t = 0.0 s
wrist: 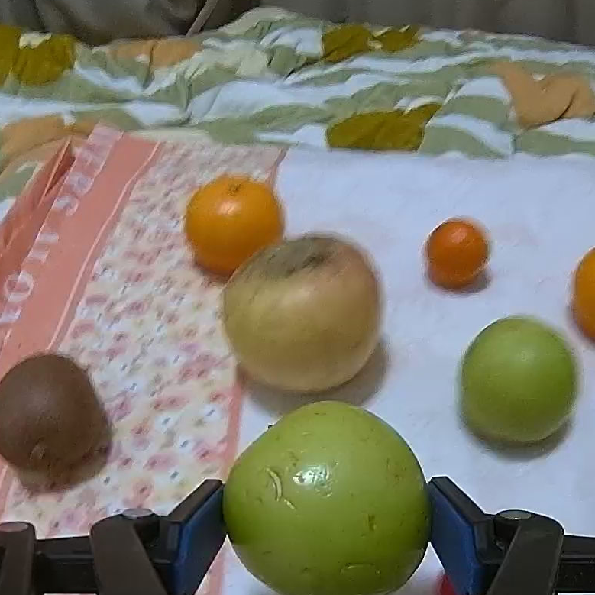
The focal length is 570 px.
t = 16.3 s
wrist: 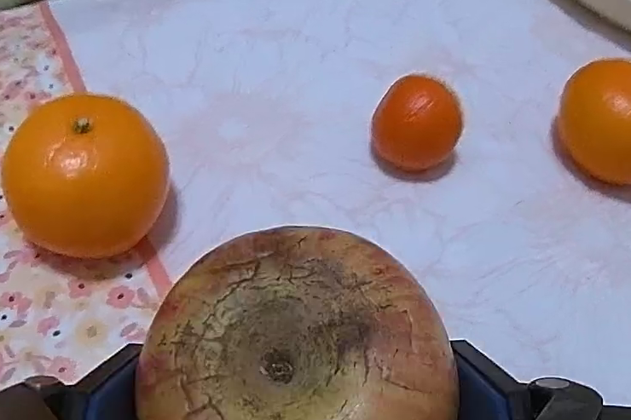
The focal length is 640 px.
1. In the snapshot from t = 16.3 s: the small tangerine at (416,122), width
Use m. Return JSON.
{"value_m": 0.035}
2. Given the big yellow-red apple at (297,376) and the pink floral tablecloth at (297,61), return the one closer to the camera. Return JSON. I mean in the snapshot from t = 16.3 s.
{"value": "big yellow-red apple"}
